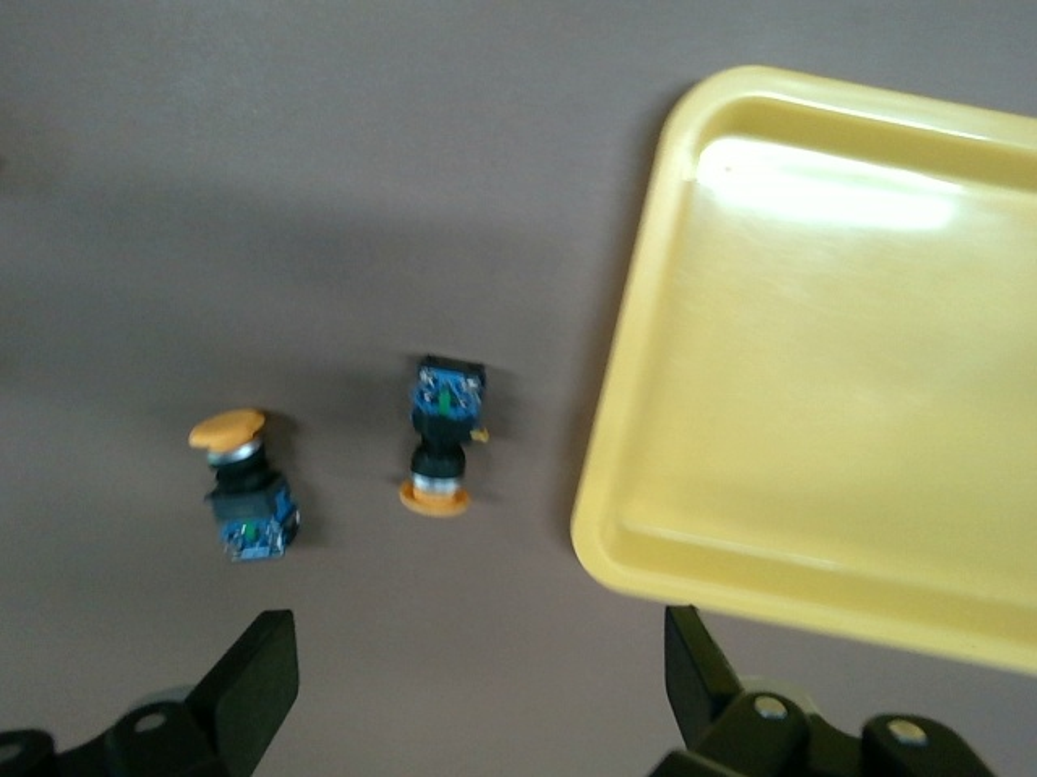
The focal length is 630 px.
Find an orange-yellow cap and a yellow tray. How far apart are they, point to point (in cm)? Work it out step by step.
Orange-yellow cap: pixel (229, 429), depth ≈ 33.3 cm
Yellow tray: pixel (812, 457), depth ≈ 34.2 cm
Gap across the image ≈ 31.6 cm
Depth gap = 34.2 - 33.3 = 0.9 cm
Straight-line distance = √(gap across the image² + depth gap²) = √(31.6² + 0.9²) = 31.6 cm
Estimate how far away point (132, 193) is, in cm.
32.5
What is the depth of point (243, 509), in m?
0.343
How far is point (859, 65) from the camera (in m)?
0.286
